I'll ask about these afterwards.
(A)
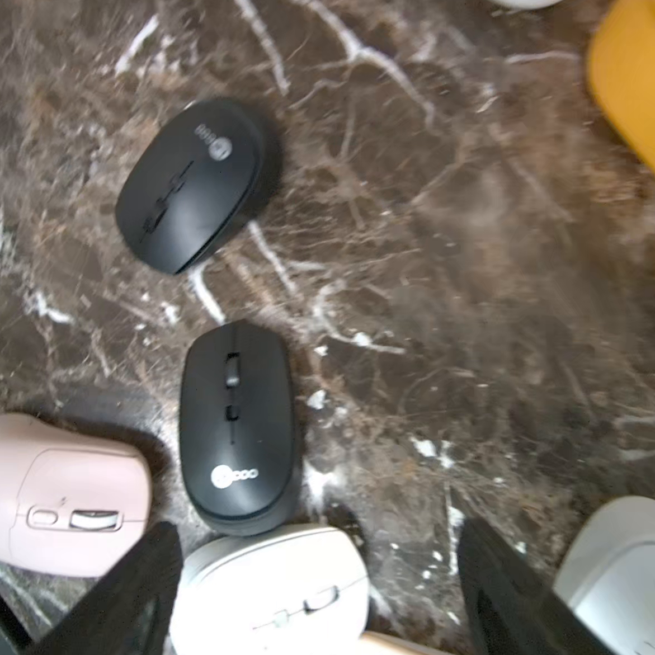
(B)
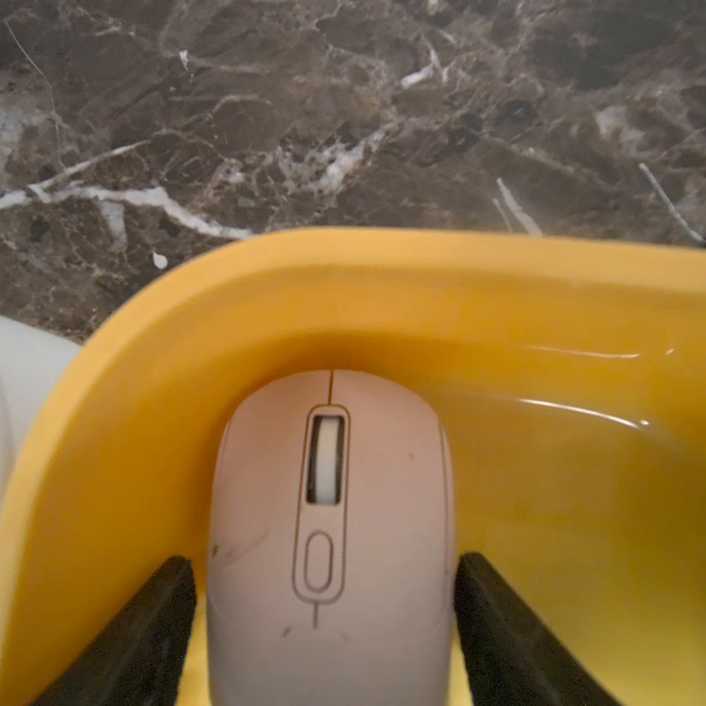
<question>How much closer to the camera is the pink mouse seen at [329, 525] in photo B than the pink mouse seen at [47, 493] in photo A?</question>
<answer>9.0 cm</answer>
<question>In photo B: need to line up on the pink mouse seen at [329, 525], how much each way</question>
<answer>0.1 cm to the right, 2.2 cm up</answer>
